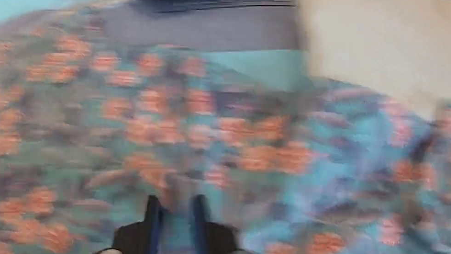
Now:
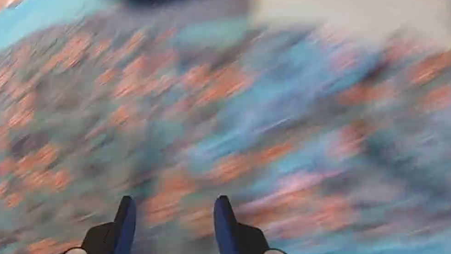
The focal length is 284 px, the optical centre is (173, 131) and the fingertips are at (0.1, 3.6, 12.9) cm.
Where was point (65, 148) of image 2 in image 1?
[62, 198]
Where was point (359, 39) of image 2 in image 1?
[411, 102]
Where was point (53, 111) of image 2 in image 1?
[44, 142]
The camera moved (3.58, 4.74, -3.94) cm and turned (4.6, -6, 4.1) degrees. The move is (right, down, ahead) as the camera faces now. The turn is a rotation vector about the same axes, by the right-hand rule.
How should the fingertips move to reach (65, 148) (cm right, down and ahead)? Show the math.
In image 1: (62, 198)
Lens distortion: noticeable, but triangulation still works here
Without the rotation = (62, 198) rotated by (-4.6, 6, -4.1) degrees = (99, 227)
Parallax in y = 227 - 148 = 79 px
Pixels from centre = 227 - 131 = 96 px
Depth = (focal length * move down - pixels from centre * move ahead) / parallax = (284 * 4.74 - 96 * (-3.94)) / 79 = (1346.16 - (-378.24)) / 79 = 1724.4 / 79 = 21.8 cm
Right of the camera ≈ -8.8 cm
Down from the camera ≈ 1.4 cm
From the fingertips = (right, down, depth) - fingertips = (-8.8, 1.4, 21.8) - (0.1, 3.6, 12.9) = (-8.9, -2.2, 8.9) cm
Between the fingers? no
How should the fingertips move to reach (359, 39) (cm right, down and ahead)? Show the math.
In image 1: (411, 102)
Lens distortion: too large to triangulate
Estimated depth ≈ 16.7 cm
Right of the camera ≈ 13.7 cm
Down from the camera ≈ -6.7 cm
From the fingertips = (right, down, depth) - fingertips = (13.7, -6.7, 16.7) - (0.1, 3.6, 12.9) = (13.6, -10.3, 3.8) cm
Between the fingers? no
